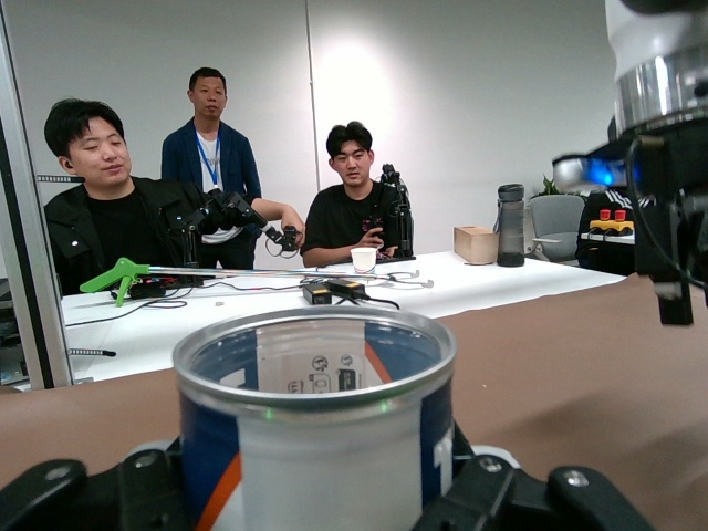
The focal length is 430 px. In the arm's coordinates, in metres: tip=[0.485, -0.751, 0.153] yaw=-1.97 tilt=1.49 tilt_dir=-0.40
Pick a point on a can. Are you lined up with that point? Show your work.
Can: at (318, 420)
Where the gripper would land if it went straight down: (330, 432)
Error right in the image ≈ 0.004 m
Error up in the image ≈ -0.070 m, after correcting for the viewing angle (in raw pixels, the point is above the landing spot)
Image right, in the arm's axes = (cos(yaw), sin(yaw)) = (cos(-1.97), sin(-1.97)) = (-0.389, -0.921)
Image up, in the arm's axes = (-sin(yaw), cos(yaw)) = (0.921, -0.389)
Move = error right × image right + error up × image up = 0.004 × (-0.389, -0.921) + (-0.070) × (0.921, -0.389) = (-0.066, 0.024) m
Goal = tip + move = (0.485, -0.751) + (-0.066, 0.024) = (0.419, -0.727) m
Distance to move = √((-0.066)² + 0.024²) = 0.070 m
Lined up (within 0.02 m)? 0.070 ≥ 0.02, so no
